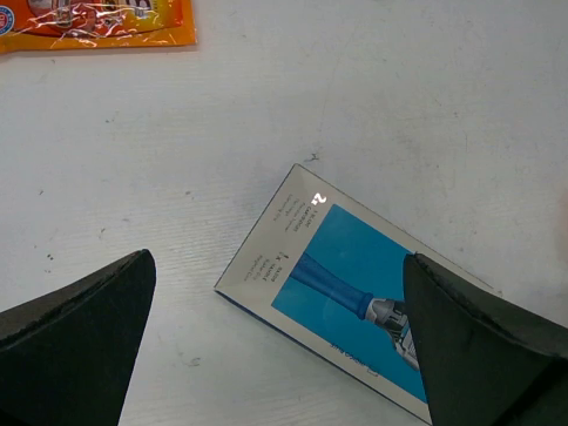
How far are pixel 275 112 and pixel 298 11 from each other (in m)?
0.10

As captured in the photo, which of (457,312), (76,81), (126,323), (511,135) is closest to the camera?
(457,312)

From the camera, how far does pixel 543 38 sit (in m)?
0.43

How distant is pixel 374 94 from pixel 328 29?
73 millimetres

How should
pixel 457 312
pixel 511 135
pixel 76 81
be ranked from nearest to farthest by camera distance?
pixel 457 312
pixel 76 81
pixel 511 135

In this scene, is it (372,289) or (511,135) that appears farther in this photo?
(511,135)

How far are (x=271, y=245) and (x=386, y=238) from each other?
8.7 centimetres

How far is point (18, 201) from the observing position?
0.36 metres

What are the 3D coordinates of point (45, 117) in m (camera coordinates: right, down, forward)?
(-0.191, -0.076, 0.371)

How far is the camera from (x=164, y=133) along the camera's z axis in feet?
1.24

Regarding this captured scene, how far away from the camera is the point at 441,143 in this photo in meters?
0.40

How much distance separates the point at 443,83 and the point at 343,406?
11.40 inches

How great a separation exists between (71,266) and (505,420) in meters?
0.34

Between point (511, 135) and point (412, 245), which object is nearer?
point (412, 245)

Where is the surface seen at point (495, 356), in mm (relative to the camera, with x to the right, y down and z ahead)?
(38, 26, 82)

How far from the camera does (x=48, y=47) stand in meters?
0.37

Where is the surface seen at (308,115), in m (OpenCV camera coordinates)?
(0.021, -0.083, 0.394)

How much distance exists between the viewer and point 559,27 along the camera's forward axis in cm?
43.7

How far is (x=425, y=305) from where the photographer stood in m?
0.13

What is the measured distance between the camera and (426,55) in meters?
0.42

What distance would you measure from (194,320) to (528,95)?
0.36 metres

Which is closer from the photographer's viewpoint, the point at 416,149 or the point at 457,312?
the point at 457,312

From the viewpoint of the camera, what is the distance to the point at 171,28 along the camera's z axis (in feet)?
1.25
